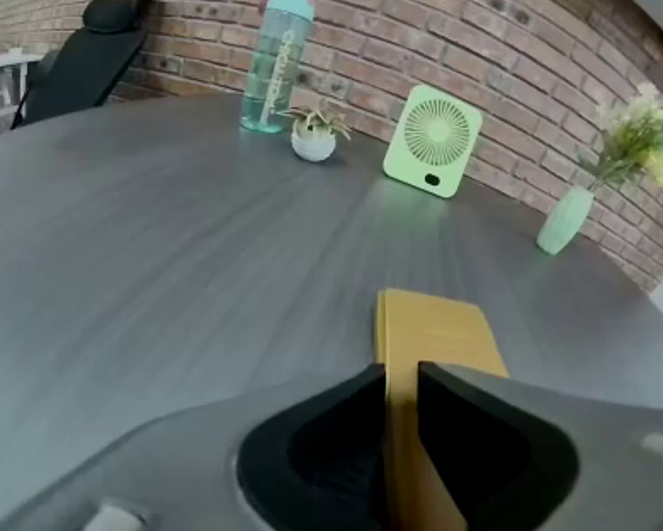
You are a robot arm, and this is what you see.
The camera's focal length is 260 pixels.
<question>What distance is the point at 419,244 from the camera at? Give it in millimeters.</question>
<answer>~253 millimeters.</answer>
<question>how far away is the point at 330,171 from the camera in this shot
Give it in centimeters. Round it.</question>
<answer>~35 centimeters.</answer>
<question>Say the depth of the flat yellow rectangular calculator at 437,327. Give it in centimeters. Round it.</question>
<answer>~14 centimeters.</answer>
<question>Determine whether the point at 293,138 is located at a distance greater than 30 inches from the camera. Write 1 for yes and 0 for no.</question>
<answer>0</answer>
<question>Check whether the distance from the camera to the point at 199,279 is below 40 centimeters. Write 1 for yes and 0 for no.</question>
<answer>1</answer>
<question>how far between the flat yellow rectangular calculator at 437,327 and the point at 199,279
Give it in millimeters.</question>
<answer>~145 millimeters.</answer>
